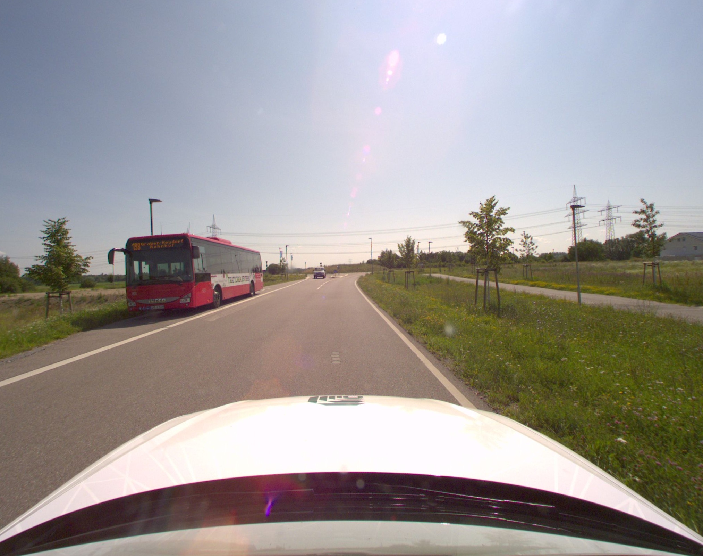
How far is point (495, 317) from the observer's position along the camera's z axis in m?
8.57

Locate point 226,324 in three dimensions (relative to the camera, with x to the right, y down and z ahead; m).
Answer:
(-3.56, 1.30, 9.39)

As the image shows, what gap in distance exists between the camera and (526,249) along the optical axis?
36.0 m

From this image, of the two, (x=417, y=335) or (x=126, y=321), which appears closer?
(x=417, y=335)

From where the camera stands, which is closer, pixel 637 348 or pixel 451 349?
pixel 451 349

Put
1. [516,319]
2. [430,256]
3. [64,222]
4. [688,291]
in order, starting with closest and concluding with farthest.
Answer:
[516,319] < [64,222] < [688,291] < [430,256]

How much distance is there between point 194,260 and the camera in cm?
1204

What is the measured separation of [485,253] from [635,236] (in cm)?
1626

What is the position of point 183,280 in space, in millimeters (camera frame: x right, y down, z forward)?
(-6019, 97, 11650)

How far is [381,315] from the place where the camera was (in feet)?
35.3

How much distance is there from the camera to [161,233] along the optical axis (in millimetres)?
11239

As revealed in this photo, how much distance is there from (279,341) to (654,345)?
316 inches

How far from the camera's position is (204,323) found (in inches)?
386

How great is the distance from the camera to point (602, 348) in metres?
6.65

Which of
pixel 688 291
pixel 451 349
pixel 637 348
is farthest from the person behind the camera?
pixel 688 291

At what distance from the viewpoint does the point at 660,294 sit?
19.0 m

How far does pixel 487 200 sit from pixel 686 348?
7.46 meters

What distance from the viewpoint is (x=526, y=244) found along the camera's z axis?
1409 inches

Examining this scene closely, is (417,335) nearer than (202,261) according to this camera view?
Yes

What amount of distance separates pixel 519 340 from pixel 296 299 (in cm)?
1232

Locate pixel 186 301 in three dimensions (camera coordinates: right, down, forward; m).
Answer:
(-5.91, 0.83, 11.65)

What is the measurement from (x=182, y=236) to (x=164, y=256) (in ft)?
3.20

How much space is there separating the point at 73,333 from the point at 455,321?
34.3ft
